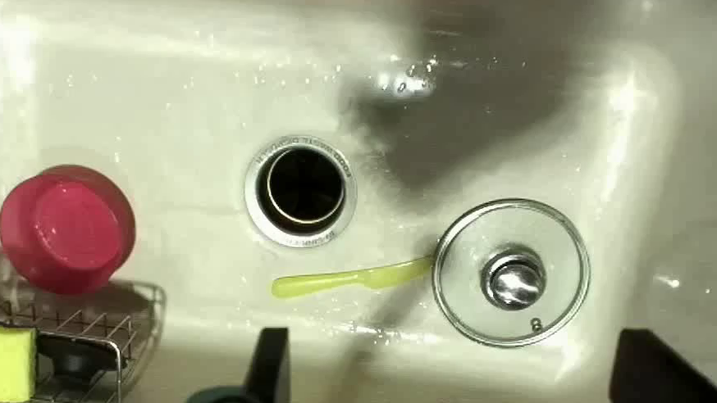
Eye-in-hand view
narrower than 20 cm, the pink bowl at (x=66, y=218)?
Answer: yes
How far are the drain at (x=300, y=189) and the pink bowl at (x=66, y=218) from each other, in centimeters?
Answer: approx. 23.7 cm
Would a ruler show the drain at (x=300, y=189) as wider than 7 cm?
Answer: yes
